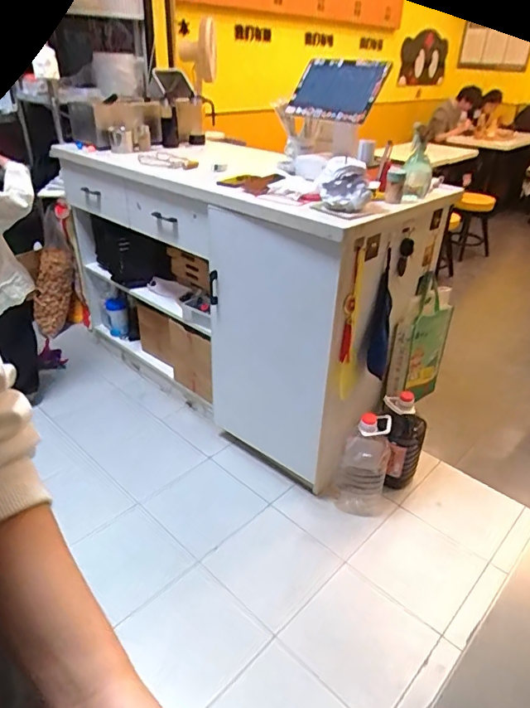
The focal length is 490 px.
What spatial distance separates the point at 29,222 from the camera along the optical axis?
241.9cm

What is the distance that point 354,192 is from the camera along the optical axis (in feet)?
3.99

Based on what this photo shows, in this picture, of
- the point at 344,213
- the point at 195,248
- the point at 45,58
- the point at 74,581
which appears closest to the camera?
the point at 74,581

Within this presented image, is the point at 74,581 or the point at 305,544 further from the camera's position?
the point at 305,544

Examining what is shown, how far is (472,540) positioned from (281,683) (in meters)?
0.69

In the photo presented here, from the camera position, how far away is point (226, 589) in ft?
4.25

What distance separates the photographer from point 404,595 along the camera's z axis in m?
1.33

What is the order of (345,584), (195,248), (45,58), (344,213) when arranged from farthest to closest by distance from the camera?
(45,58), (195,248), (345,584), (344,213)

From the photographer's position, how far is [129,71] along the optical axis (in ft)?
6.89

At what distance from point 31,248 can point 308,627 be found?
2101 mm

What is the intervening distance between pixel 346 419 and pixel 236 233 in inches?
24.52

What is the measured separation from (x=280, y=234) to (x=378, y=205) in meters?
0.28

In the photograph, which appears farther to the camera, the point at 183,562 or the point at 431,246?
the point at 431,246

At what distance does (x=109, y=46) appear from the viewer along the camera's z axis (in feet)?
6.89

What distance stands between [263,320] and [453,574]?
89.3cm

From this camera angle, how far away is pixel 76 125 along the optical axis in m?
1.91

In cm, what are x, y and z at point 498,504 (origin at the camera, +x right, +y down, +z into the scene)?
(75.2, 48.5, 158.4)

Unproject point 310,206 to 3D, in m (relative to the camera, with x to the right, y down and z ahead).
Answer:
(0.116, -0.380, 1.264)

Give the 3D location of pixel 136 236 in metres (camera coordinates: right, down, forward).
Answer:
(-0.500, -0.455, 1.909)

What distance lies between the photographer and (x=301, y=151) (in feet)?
5.17

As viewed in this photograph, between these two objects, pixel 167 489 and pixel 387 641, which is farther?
pixel 167 489

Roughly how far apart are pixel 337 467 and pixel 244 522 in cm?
32.8

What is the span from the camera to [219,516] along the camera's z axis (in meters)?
1.50
